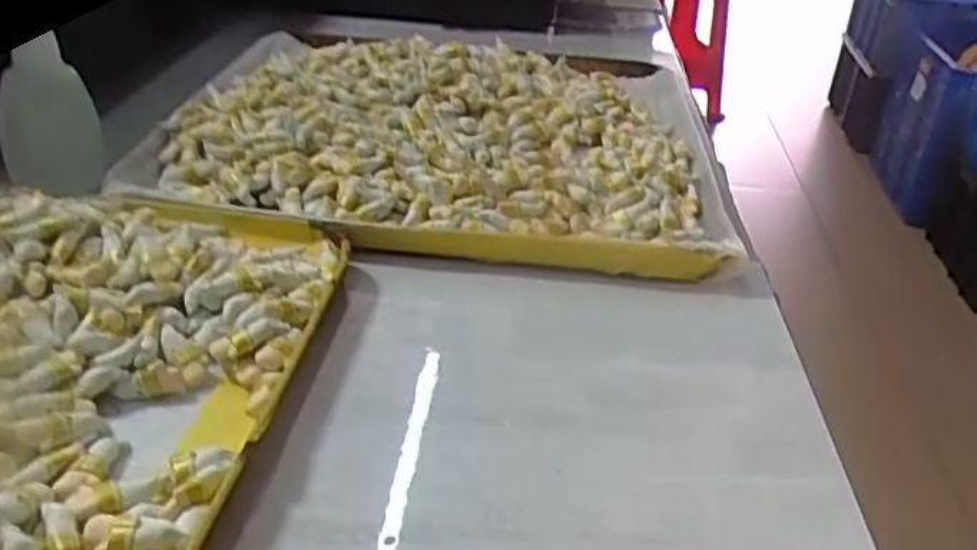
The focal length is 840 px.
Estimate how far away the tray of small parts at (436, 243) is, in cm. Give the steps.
Opposite edges: (109, 170), (736, 227)
Real span ≈ 30.9 cm
Span in the image = √((736 - 109)² + (227 - 170)²) = 630 px
Distance = focal length × real span / span in the image = 840 × 30.9 / 630 = 41.2 cm
